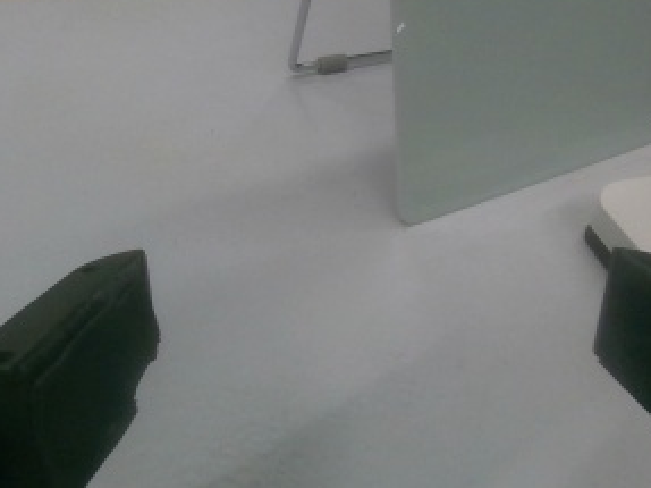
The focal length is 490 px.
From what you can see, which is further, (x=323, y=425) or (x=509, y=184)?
(x=509, y=184)

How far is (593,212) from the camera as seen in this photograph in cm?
23.7

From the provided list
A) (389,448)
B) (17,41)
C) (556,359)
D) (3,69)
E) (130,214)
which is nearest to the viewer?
(389,448)

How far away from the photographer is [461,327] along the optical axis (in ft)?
0.593

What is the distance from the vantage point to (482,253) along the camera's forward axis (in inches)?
8.25

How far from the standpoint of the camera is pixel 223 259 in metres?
0.194

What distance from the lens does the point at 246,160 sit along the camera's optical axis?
0.242 meters

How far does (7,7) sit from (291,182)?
0.265 m

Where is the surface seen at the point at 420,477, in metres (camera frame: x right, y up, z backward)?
(0.027, -0.067, -0.141)

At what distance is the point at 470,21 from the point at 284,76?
141 millimetres

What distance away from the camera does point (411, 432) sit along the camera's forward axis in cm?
15.0

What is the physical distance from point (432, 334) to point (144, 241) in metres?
0.118

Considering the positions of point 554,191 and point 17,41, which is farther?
point 17,41

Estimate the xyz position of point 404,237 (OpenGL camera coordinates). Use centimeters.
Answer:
(3.4, 0.3, -21.2)

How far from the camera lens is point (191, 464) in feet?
0.453

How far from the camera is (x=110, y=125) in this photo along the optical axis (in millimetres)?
252

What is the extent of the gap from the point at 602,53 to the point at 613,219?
0.092m

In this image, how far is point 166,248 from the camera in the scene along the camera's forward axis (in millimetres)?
196

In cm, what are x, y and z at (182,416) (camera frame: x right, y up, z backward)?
(-4.3, -5.2, -14.8)

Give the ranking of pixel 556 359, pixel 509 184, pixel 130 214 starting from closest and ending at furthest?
pixel 556 359 → pixel 130 214 → pixel 509 184

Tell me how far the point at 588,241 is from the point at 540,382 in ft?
0.281

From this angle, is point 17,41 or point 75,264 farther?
point 17,41

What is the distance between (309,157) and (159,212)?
0.079 metres
